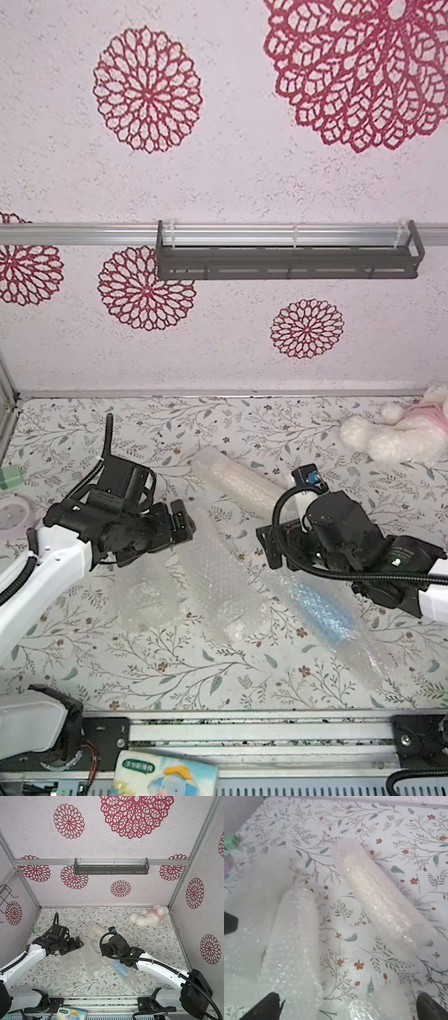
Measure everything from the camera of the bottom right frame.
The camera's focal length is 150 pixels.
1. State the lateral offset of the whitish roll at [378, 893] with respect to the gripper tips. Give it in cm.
5.0cm to the right.
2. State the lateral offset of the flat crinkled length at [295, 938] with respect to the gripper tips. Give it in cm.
8.4cm to the left.
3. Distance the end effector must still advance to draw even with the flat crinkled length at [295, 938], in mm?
Around 127mm.
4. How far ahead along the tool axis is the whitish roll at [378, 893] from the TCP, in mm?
Around 176mm.
